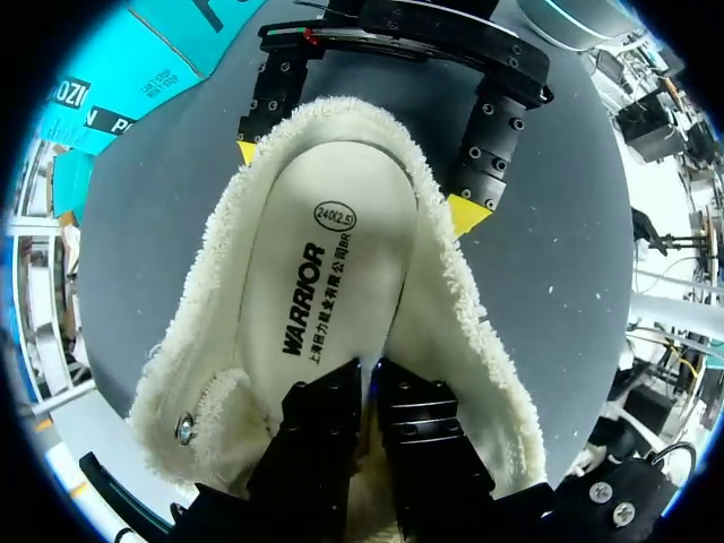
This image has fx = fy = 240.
The camera's distance to the point at [216, 177] is greater than its distance to the point at [450, 277] by 5 cm.
Judging by eye, the point at [203, 103] is 12 cm from the camera.
distance from the point at [450, 277] to the point at [458, 167] is roughly 4 cm
The depth of the point at [458, 167] is 8 cm.
